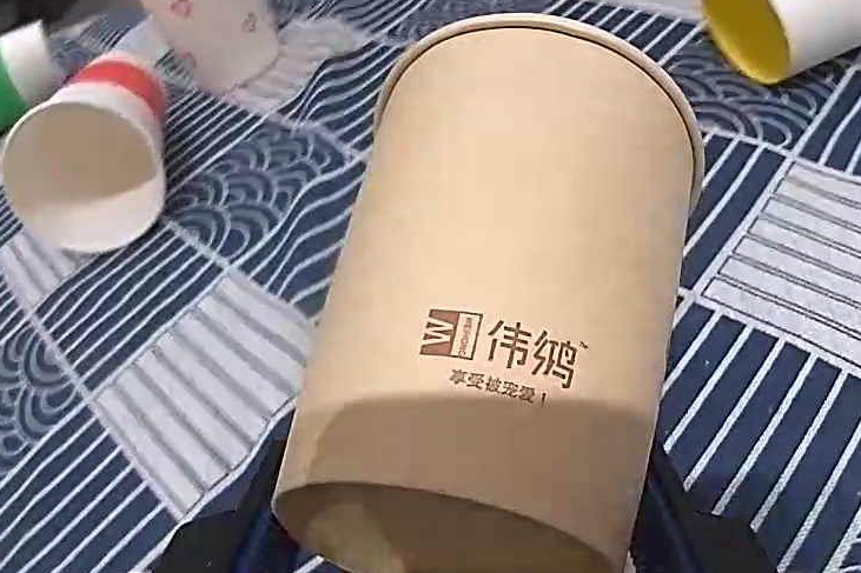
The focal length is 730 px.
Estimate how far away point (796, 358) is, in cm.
18.4
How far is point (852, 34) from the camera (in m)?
0.24
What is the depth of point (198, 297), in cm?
26.1
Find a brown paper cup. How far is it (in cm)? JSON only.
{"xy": [479, 399], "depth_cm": 8.6}
